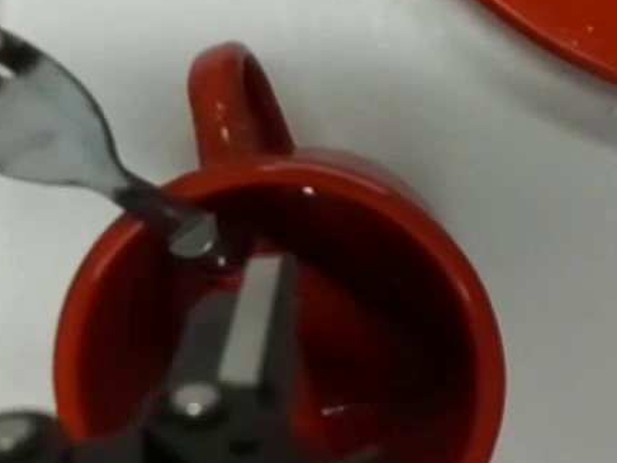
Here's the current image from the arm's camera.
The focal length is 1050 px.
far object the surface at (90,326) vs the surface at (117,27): the surface at (117,27)
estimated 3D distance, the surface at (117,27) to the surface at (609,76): 13 centimetres
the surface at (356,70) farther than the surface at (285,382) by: 16 centimetres
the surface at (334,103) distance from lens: 29 centimetres
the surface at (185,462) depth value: 11 centimetres
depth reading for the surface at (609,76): 25 centimetres
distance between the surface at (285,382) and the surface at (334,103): 17 centimetres
